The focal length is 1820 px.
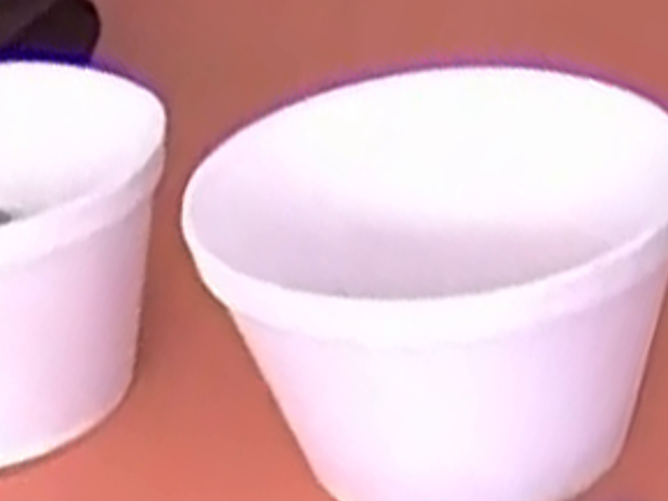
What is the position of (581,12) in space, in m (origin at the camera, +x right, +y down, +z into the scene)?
(0.109, -0.105, 0.799)

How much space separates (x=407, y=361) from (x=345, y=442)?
0.04m

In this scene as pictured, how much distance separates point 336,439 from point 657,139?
109 mm

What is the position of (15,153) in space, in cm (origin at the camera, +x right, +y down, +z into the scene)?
(-9.3, -2.8, 54.0)

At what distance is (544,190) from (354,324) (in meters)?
0.06

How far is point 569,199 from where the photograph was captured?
17.33 inches

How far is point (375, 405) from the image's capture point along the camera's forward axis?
0.44 metres

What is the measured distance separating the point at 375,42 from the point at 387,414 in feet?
1.48

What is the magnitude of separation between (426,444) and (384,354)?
31 millimetres

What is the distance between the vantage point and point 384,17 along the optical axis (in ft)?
2.81

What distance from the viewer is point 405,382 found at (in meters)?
0.43

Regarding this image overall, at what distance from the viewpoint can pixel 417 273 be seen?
0.46 meters

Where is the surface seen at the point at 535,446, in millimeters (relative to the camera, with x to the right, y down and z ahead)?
(48, 47, 435)

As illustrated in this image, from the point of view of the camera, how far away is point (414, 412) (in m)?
0.43

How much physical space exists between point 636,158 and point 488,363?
65 millimetres

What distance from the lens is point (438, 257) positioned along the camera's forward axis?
0.46 meters

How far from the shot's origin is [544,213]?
1.453 feet

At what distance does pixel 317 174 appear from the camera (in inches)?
18.18
